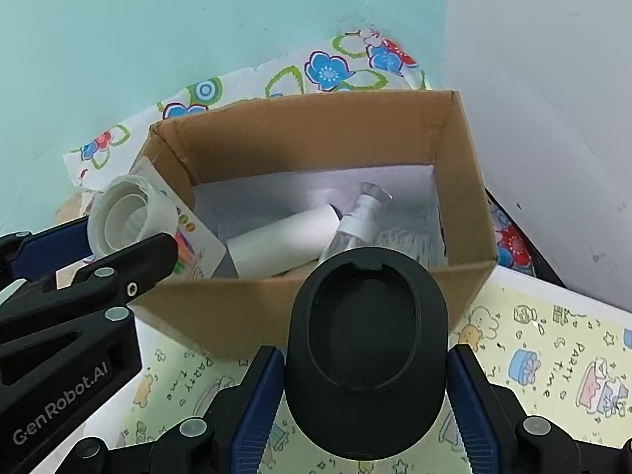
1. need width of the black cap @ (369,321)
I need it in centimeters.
about 4.9cm
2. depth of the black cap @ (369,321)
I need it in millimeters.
about 115mm
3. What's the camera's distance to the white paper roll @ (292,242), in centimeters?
about 35.4cm
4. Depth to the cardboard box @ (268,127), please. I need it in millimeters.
about 278mm
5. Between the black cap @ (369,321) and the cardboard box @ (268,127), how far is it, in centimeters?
about 21.7cm
